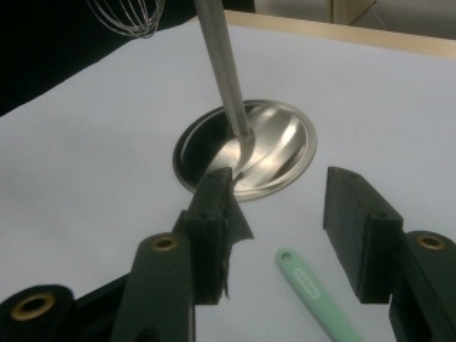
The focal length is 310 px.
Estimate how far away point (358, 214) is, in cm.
7.7
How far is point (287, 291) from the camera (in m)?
0.213
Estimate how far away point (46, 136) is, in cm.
39.2
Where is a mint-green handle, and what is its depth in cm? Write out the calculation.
Position in the image: (305, 282)
Opposite edges: (307, 304), (325, 291)
Span in pixels = √((325 - 307)² + (304 - 291)²) = 22 px
True span ≈ 1.5 cm
Distance from the camera = focal length · true span / span in pixels = 310 · 1.5 / 22 = 21.1 cm
